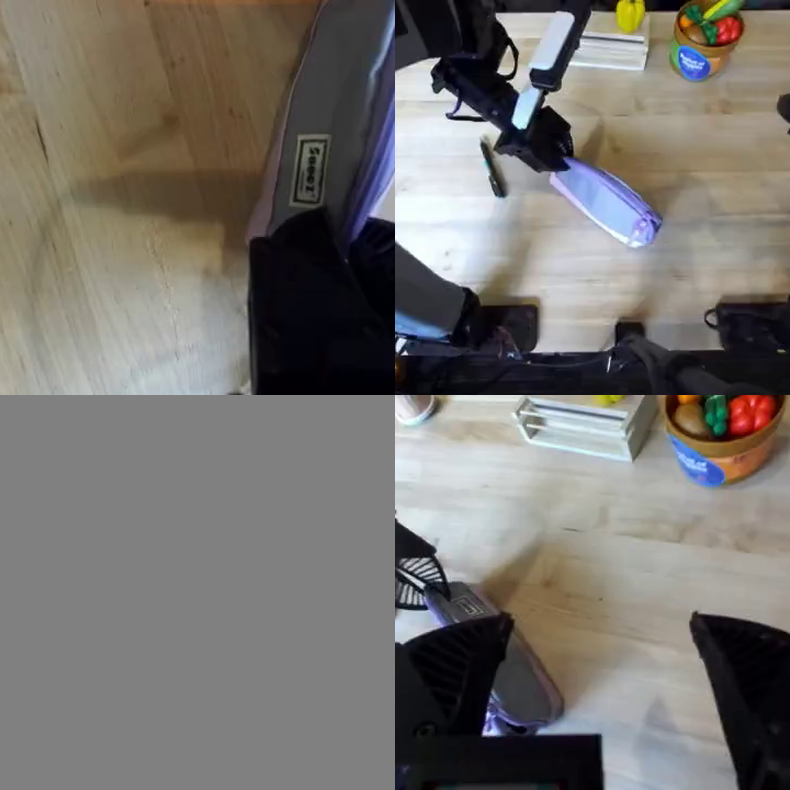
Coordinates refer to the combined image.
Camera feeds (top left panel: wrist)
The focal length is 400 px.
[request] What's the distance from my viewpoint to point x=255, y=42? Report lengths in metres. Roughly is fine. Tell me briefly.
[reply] Somewhere near 0.27 m.
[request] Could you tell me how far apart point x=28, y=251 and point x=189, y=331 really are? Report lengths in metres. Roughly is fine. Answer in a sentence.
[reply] It comes to 0.12 m.
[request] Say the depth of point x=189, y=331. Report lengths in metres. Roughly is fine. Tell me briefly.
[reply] Roughly 0.26 m.
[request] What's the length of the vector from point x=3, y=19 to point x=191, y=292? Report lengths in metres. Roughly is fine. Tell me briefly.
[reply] 0.22 m or so.
